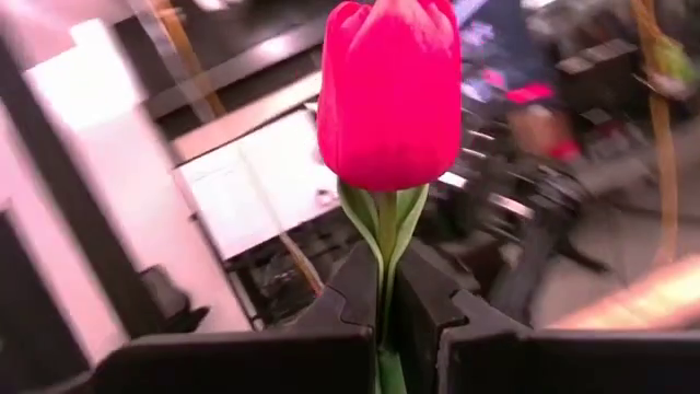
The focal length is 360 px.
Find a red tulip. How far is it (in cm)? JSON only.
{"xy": [389, 99], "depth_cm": 8.2}
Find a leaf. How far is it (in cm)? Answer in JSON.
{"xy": [356, 198], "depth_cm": 9.6}
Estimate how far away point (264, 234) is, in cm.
320.7
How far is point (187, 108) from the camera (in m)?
3.231
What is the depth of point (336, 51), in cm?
8.4
